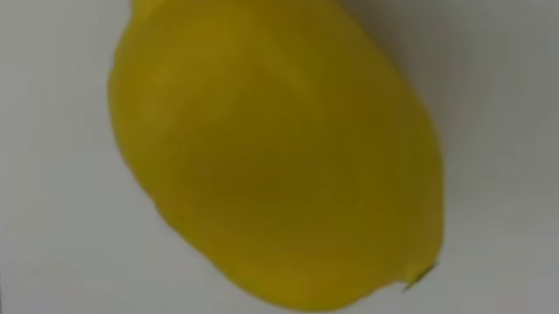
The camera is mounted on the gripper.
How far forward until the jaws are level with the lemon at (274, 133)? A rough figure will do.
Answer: 0.05 m
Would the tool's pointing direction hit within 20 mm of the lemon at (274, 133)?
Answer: Yes
